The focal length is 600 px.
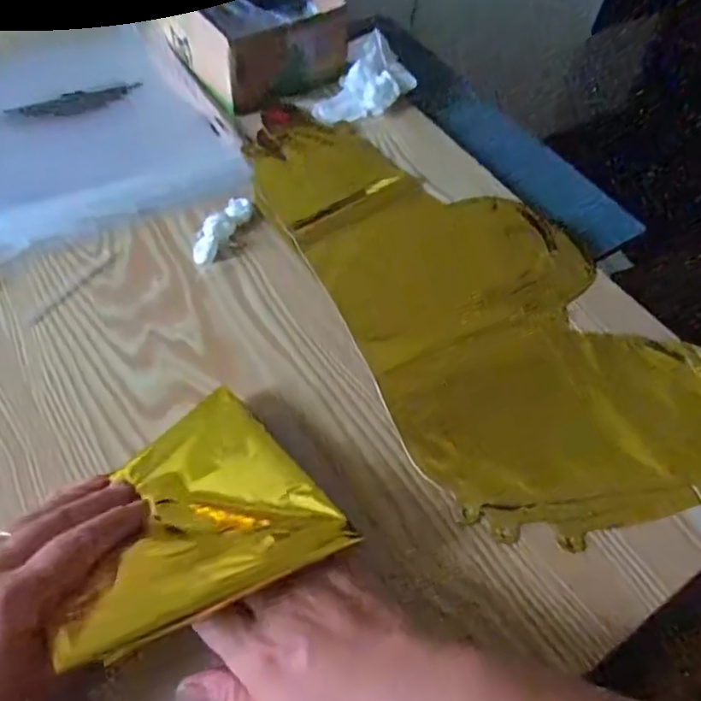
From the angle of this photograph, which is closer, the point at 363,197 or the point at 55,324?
the point at 55,324

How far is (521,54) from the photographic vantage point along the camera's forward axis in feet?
1.679

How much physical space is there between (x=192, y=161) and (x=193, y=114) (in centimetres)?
5.4

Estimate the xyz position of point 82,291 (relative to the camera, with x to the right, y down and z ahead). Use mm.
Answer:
(-189, -42, 424)

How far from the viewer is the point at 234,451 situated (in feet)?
1.117

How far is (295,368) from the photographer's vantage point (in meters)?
0.396

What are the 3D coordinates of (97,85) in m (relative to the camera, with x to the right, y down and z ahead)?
(-0.225, -0.237, 0.536)

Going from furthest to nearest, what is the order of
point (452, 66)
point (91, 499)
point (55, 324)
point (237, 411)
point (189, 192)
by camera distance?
point (452, 66), point (189, 192), point (55, 324), point (237, 411), point (91, 499)

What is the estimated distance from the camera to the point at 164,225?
0.468m

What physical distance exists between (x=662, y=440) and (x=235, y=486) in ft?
0.889

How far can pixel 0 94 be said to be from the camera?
1.670 ft

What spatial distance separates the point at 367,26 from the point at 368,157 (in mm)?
139

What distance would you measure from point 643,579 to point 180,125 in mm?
493

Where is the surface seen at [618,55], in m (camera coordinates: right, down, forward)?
(0.197, -0.218, 0.443)

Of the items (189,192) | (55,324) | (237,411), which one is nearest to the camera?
(237,411)

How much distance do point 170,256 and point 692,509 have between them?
1.269 feet

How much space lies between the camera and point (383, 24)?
0.560 metres

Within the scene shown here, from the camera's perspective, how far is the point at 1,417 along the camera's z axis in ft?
1.192

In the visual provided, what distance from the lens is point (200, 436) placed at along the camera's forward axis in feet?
1.153

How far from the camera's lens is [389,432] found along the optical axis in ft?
1.235

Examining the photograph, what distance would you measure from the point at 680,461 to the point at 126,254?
40.5 cm

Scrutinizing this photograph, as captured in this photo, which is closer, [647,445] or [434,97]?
[647,445]

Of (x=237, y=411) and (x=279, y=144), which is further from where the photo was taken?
(x=279, y=144)
